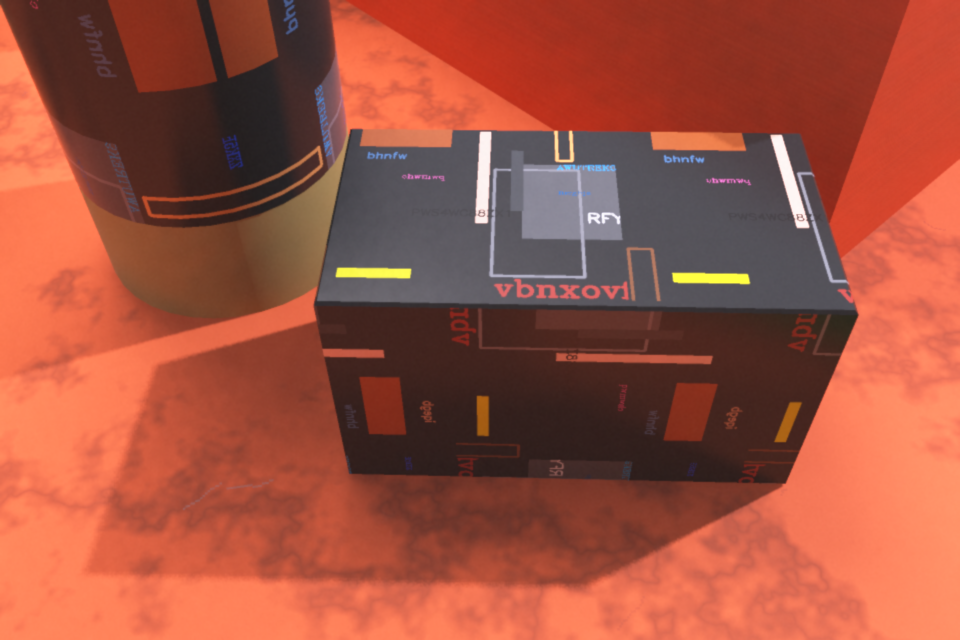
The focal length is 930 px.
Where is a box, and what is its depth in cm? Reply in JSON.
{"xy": [579, 304], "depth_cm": 20.9}
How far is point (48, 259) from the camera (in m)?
0.32
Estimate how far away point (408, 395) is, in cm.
23.5
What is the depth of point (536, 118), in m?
0.38
